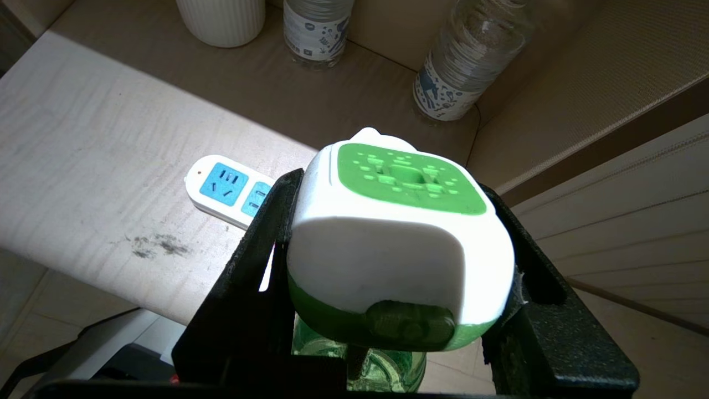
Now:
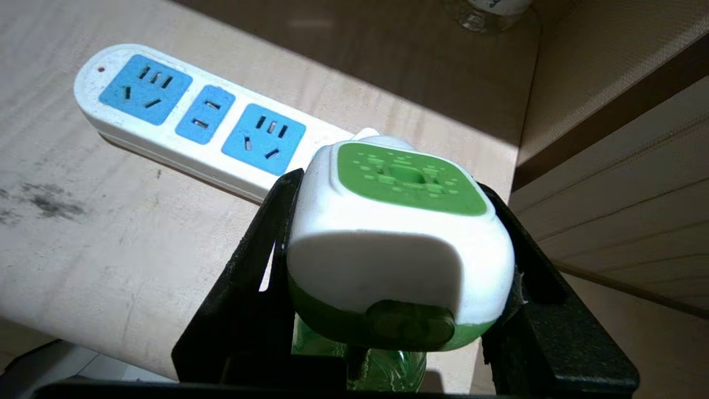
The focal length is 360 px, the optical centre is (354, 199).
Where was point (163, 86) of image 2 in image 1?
[233, 182]
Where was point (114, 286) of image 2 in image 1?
[205, 294]
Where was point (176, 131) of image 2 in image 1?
[241, 210]
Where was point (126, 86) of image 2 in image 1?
[213, 183]
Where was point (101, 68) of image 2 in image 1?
[199, 172]
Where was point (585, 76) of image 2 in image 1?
[483, 177]
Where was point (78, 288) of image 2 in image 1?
[187, 294]
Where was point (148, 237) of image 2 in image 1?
[222, 266]
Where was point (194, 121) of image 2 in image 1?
[250, 203]
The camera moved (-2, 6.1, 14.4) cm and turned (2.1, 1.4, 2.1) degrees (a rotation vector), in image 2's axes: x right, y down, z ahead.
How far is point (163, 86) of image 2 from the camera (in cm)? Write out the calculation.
In image 1: (233, 182)
Lens distortion: small
Corrected for the turn = (233, 182) rotated by (-2.1, -1.4, -2.1) degrees = (223, 200)
Parallax in y = 200 - 86 = 114 px
Pixels from centre = 200 - 199 = 1 px
Depth = (focal length × move down - pixels from centre × move ahead) / parallax = (360 × 6.1 - 1 × 14.4) / 114 = (2196 - 14.4) / 114 = 2181.6 / 114 = 19.1 cm
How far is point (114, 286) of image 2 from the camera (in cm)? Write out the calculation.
In image 1: (205, 294)
Lens distortion: small
Corrected for the turn = (205, 294) rotated by (-2.1, -1.4, -2.1) degrees = (197, 315)
Parallax in x = 197 - 114 = 83 px
Pixels from centre = 197 - 354 = -157 px
Depth = (focal length × move right - pixels from centre × move ahead) / parallax = (360 × (-2) - (-157) × 14.4) / 83 = (-720 - (-2260.8)) / 83 = 1540.8 / 83 = 18.6 cm
